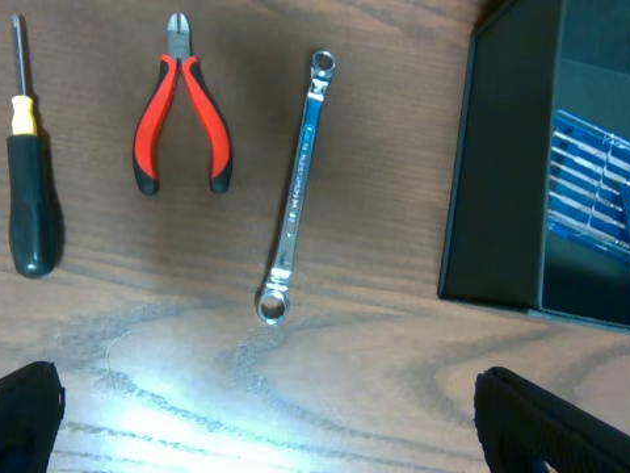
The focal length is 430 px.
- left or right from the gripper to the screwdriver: Left
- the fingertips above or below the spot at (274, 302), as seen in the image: Below
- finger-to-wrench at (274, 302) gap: 15.4 cm
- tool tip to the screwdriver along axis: 12.9 cm
